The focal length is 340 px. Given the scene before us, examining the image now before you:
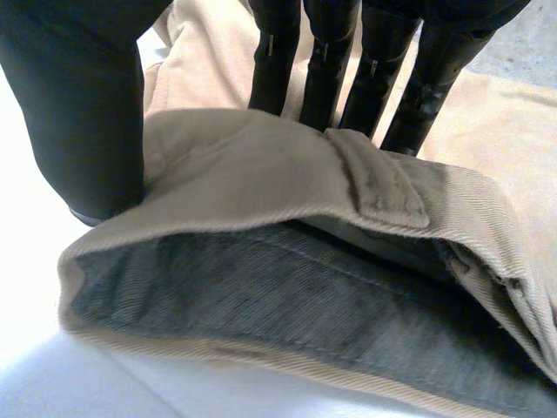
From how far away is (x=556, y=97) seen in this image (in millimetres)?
284

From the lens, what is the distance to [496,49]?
0.46m
